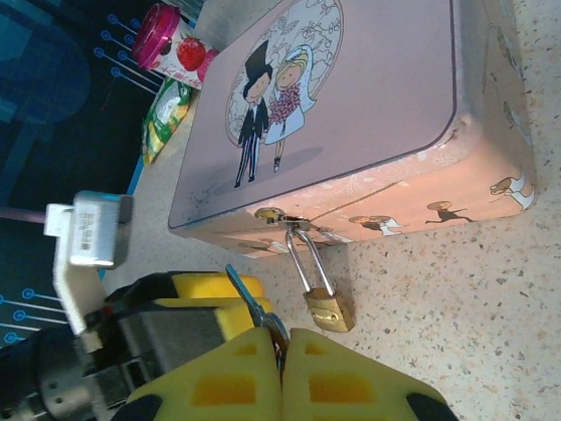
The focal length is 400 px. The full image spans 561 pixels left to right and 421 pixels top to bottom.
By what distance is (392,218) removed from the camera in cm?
22.5

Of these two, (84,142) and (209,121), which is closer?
(209,121)

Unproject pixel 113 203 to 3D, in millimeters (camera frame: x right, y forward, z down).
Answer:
(-92, 214, -4)

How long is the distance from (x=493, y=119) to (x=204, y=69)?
1.532 feet

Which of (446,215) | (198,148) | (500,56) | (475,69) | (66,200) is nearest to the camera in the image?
(475,69)

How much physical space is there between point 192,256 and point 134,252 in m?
0.186

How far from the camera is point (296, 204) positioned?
0.719 ft

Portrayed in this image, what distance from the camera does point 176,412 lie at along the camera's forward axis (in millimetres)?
60

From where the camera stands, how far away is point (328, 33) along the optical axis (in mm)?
236

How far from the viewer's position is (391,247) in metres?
0.255

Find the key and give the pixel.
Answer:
(251,302)

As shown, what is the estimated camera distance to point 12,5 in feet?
2.098

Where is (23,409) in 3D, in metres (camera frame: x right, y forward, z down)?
(-0.134, 0.203, 0.104)

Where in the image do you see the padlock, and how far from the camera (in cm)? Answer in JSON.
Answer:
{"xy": [327, 307], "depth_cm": 25.3}

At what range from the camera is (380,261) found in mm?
257

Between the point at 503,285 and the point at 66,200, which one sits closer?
the point at 503,285

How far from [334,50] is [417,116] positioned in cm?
8.5

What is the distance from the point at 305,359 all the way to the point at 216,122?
10.40 inches

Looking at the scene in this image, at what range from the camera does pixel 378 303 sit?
0.811 feet
